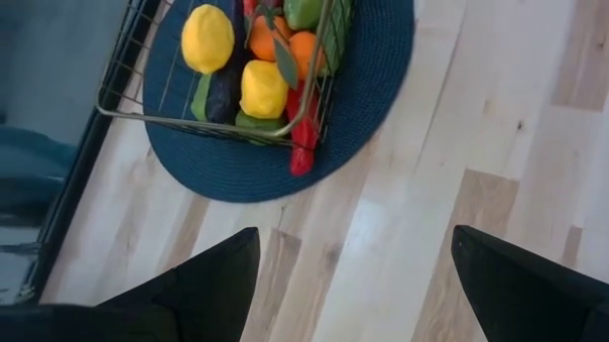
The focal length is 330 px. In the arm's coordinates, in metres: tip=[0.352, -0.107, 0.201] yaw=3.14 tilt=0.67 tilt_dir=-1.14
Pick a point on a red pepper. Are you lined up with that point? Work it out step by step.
Red pepper: pixel (306, 130)
Where the gripper would land if lowered straight down: (408, 259)
Offset right in the image ≈ -0.089 m
Offset up in the image ≈ 0.126 m
Image right, in the arm's axes = (cos(yaw), sin(yaw)) = (cos(3.14), sin(3.14)) = (-1.000, 0.002)
Image up, in the arm's axes = (-sin(yaw), cos(yaw)) = (-0.002, -1.000)
Move = offset right × image right + offset up × image up = -0.089 × (-1.000, 0.002) + 0.126 × (-0.002, -1.000) = (0.089, -0.126) m
Target = tip + move = (0.352, -0.107) + (0.089, -0.126) = (0.441, -0.233) m
Length of the move = √(0.089² + (-0.126)²) = 0.154 m
Lined up (within 0.02 m)? 0.154 ≥ 0.02, so no
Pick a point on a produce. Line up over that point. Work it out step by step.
Produce: pixel (303, 19)
Where the gripper would land if lowered straight down: (408, 259)
Offset right in the image ≈ -0.081 m
Offset up in the image ≈ 0.232 m
Image right, in the arm's axes = (cos(yaw), sin(yaw)) = (cos(3.14), sin(3.14)) = (-1.000, 0.002)
Image up, in the arm's axes = (-sin(yaw), cos(yaw)) = (-0.002, -1.000)
Move = offset right × image right + offset up × image up = -0.081 × (-1.000, 0.002) + 0.232 × (-0.002, -1.000) = (0.081, -0.232) m
Target = tip + move = (0.352, -0.107) + (0.081, -0.232) = (0.433, -0.339) m
Length of the move = √(0.081² + (-0.232)²) = 0.246 m
Lined up before the move (within 0.02 m)? 0.246 ≥ 0.02, so no
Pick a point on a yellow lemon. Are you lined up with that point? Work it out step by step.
Yellow lemon: pixel (207, 33)
Where the gripper would land if lowered straight down: (408, 259)
Offset right in the image ≈ -0.170 m
Offset up in the image ≈ 0.215 m
Image right, in the arm's axes = (cos(yaw), sin(yaw)) = (cos(3.14), sin(3.14)) = (-1.000, 0.002)
Image up, in the arm's axes = (-sin(yaw), cos(yaw)) = (-0.002, -1.000)
Move = offset right × image right + offset up × image up = -0.170 × (-1.000, 0.002) + 0.215 × (-0.002, -1.000) = (0.170, -0.215) m
Target = tip + move = (0.352, -0.107) + (0.170, -0.215) = (0.522, -0.322) m
Length of the move = √(0.170² + (-0.215)²) = 0.274 m
Lined up (within 0.02 m)? 0.274 ≥ 0.02, so no
